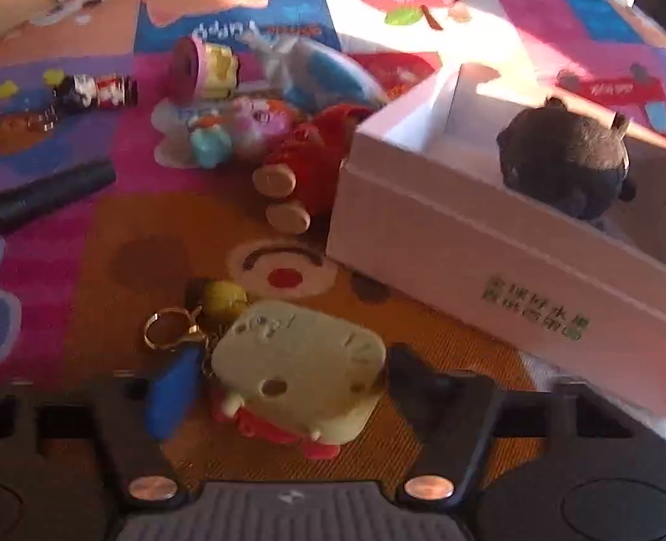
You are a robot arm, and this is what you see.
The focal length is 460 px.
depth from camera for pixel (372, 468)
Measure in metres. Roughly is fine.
~0.15 m
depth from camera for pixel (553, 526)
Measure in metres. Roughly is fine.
~0.05 m
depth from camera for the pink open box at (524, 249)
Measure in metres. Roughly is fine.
~0.17 m
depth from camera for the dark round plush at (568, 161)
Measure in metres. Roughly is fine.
~0.24 m
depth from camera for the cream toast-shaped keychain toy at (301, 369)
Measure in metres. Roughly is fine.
~0.15 m
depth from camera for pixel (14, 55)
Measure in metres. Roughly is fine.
~0.33 m
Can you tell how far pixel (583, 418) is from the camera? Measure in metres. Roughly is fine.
~0.08 m
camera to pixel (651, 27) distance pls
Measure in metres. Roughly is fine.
~0.46 m
